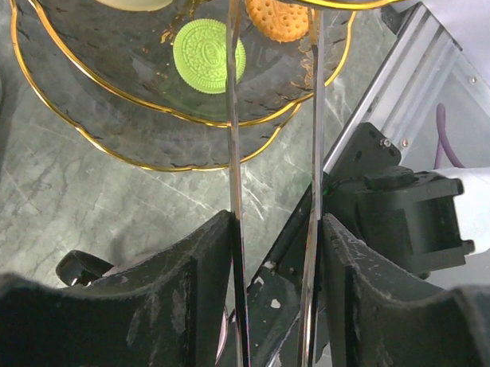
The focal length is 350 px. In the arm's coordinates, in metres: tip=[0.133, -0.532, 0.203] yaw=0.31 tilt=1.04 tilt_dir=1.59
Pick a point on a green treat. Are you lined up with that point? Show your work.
Green treat: pixel (198, 48)
Spot straight below the gripper: (193, 211)
Error right in the image ≈ -0.024 m
Error up in the image ≈ 0.099 m
Image right, in the arm's axes = (cos(yaw), sin(yaw)) = (cos(0.31), sin(0.31)) = (0.952, 0.305)
Image up, in the arm's axes = (-sin(yaw), cos(yaw)) = (-0.305, 0.952)
Move = error right × image right + error up × image up = -0.024 × (0.952, 0.305) + 0.099 × (-0.305, 0.952) = (-0.053, 0.087) m
Goal = tip + move = (0.133, -0.532) + (-0.053, 0.087) = (0.080, -0.445) m
Length of the move = √((-0.053)² + 0.087²) = 0.102 m
Lined up (within 0.02 m)? 0.102 ≥ 0.02, so no
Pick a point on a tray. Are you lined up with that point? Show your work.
Tray: pixel (114, 40)
Spot straight below the gripper: (193, 211)
Error right in the image ≈ -0.069 m
Error up in the image ≈ 0.093 m
Image right, in the arm's axes = (cos(yaw), sin(yaw)) = (cos(0.31), sin(0.31)) = (0.952, 0.305)
Image up, in the arm's axes = (-sin(yaw), cos(yaw)) = (-0.305, 0.952)
Move = error right × image right + error up × image up = -0.069 × (0.952, 0.305) + 0.093 × (-0.305, 0.952) = (-0.094, 0.067) m
Goal = tip + move = (0.133, -0.532) + (-0.094, 0.067) = (0.039, -0.465) m
Length of the move = √((-0.094)² + 0.067²) = 0.115 m
Lined up (within 0.02 m)? 0.115 ≥ 0.02, so no
